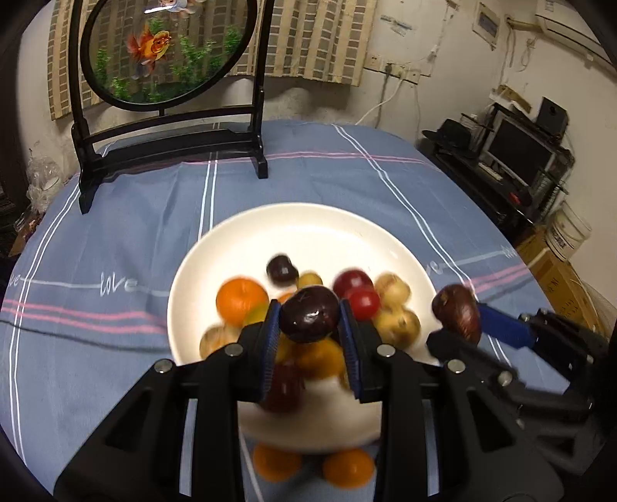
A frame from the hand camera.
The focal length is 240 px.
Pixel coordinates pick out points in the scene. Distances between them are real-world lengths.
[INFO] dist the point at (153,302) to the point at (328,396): 18.6 cm.
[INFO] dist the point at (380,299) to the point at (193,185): 32.2 cm.
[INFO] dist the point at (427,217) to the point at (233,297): 32.0 cm.
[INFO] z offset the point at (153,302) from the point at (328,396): 3.1 cm.
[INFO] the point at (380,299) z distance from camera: 18.2 cm.
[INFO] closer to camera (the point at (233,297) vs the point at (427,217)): The point at (233,297).
